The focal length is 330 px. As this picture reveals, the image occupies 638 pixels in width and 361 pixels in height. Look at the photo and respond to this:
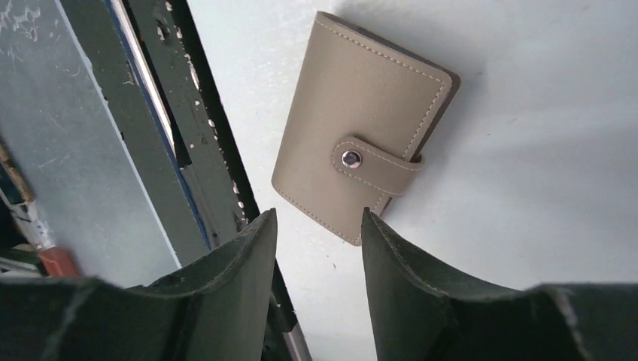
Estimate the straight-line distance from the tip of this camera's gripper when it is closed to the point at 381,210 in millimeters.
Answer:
41

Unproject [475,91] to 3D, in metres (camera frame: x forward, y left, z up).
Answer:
(0.150, -0.071, 0.041)

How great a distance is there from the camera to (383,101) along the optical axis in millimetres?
147

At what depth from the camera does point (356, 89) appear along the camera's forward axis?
5.97 inches

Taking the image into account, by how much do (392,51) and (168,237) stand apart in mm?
291

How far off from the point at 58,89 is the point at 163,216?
16.8cm

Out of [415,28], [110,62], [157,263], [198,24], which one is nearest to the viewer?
[415,28]

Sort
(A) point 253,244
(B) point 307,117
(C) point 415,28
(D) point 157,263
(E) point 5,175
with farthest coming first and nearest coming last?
1. (E) point 5,175
2. (D) point 157,263
3. (B) point 307,117
4. (C) point 415,28
5. (A) point 253,244

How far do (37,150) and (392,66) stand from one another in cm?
47.0

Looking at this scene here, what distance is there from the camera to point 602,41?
0.123 m

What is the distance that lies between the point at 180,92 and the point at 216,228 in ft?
0.387

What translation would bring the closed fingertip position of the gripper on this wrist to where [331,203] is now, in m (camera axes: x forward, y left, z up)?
(0.033, -0.007, 0.004)

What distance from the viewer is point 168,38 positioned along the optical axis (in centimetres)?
22.7

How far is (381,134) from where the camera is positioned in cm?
15.4

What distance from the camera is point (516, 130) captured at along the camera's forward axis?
148 millimetres

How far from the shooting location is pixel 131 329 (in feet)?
0.134

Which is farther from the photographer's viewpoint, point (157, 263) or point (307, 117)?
point (157, 263)

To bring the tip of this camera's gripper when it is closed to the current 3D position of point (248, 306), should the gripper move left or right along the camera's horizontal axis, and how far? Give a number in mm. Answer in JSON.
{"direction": "left", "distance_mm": 19}

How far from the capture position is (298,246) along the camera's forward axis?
0.249 m

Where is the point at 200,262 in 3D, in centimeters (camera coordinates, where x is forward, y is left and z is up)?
(8.7, 3.3, -2.2)

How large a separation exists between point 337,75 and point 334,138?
1.23 inches

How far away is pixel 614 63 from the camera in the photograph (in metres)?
0.123

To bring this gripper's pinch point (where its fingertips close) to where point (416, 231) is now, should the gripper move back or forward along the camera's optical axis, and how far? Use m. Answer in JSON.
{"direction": "forward", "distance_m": 0.045}

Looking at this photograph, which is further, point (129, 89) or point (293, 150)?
point (129, 89)

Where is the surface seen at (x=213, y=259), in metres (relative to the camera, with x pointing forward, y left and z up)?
(0.090, 0.030, -0.022)

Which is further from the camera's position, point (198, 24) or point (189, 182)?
point (189, 182)

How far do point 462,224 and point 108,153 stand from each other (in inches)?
12.93
